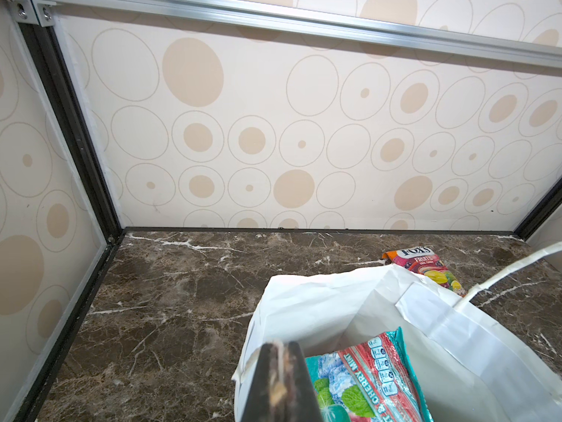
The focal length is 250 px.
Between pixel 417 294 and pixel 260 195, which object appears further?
pixel 260 195

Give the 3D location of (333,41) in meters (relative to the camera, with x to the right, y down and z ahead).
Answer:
(0.094, -0.283, 0.450)

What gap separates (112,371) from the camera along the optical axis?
1.204 ft

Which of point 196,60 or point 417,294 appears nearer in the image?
point 417,294

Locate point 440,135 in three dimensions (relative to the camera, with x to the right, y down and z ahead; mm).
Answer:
(376, -167, 591)

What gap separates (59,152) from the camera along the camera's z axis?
0.448m

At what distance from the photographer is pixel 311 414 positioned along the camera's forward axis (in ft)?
0.208

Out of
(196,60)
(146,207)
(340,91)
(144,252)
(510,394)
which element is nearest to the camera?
(510,394)

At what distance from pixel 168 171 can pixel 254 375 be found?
0.550 meters

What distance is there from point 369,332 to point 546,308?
593 millimetres

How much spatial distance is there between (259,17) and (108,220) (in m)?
0.502

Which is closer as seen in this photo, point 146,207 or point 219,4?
point 219,4

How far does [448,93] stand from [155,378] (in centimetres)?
73.4

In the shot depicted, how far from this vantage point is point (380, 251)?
637 mm

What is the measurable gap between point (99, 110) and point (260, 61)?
1.019ft

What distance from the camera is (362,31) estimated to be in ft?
1.382

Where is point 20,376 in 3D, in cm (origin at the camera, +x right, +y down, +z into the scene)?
(-39.2, 23.3, 36.9)

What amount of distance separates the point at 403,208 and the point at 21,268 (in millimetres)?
817

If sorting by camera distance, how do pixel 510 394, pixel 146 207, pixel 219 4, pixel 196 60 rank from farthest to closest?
1. pixel 146 207
2. pixel 196 60
3. pixel 219 4
4. pixel 510 394

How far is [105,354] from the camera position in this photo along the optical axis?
0.382 m

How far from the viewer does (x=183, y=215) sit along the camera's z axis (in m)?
0.624

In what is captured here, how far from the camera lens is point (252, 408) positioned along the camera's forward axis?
65mm

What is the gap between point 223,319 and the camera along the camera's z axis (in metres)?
0.449
